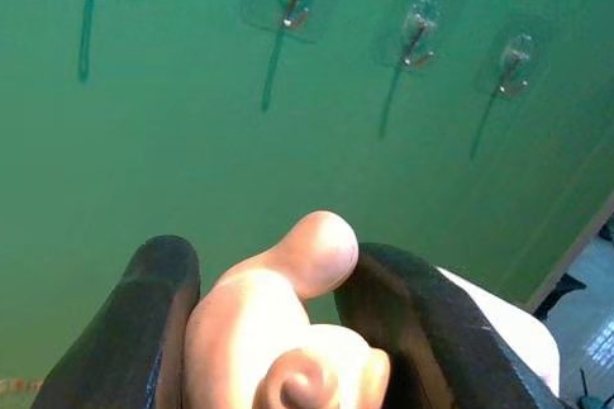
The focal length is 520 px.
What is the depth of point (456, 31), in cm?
33.4
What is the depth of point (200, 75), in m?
0.28
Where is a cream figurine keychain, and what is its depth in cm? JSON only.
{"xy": [285, 362], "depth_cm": 6.9}
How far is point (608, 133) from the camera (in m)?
0.47
